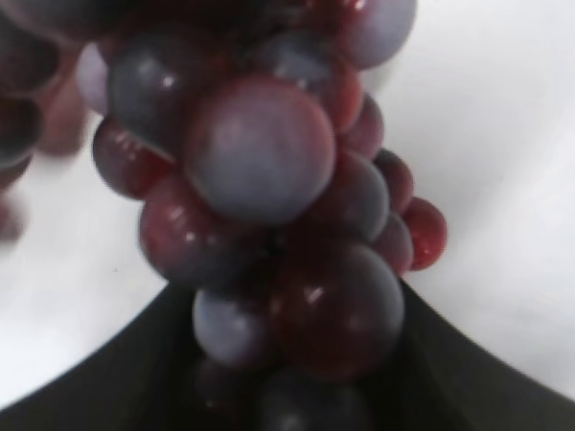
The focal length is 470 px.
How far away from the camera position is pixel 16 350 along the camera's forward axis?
0.455ft

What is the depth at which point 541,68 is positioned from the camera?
0.107 m

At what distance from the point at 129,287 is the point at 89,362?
2.17 inches

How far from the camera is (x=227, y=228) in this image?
0.200 feet

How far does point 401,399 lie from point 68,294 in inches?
3.74

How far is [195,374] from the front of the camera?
86mm

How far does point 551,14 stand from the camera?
103mm

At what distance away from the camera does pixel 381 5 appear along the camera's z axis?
2.80 inches

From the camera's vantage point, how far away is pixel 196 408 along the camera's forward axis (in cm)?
8.4

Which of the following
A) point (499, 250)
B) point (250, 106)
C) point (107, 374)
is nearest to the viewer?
point (250, 106)

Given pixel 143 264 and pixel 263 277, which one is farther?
pixel 143 264

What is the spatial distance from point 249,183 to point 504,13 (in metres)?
0.084

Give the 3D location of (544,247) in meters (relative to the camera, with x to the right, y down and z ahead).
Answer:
(0.067, 0.008, 0.124)

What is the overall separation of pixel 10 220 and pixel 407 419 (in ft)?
0.352

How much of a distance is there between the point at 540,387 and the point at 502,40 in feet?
0.246

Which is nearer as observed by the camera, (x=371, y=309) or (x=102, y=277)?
(x=371, y=309)

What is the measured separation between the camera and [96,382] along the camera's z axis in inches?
2.77

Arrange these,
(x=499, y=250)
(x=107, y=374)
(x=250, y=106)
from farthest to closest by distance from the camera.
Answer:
(x=499, y=250) → (x=107, y=374) → (x=250, y=106)

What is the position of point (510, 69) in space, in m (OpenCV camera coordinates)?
(0.051, -0.034, 0.107)

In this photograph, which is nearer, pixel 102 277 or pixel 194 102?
pixel 194 102

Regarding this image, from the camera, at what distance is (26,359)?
140 mm

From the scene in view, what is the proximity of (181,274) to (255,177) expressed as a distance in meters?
0.022

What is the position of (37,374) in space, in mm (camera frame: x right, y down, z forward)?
(-73, 47, 142)
